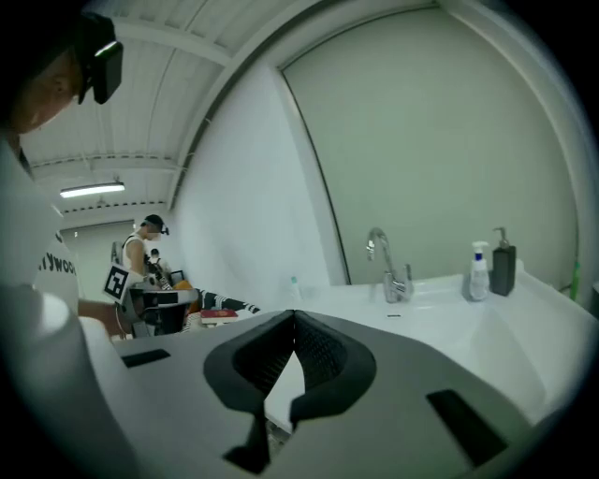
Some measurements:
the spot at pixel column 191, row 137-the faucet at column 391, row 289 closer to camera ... faucet at column 391, row 289
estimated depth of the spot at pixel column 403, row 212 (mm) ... 537
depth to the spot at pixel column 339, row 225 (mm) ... 729
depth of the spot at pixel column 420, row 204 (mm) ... 488
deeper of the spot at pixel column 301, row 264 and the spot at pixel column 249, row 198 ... spot at pixel column 249, row 198
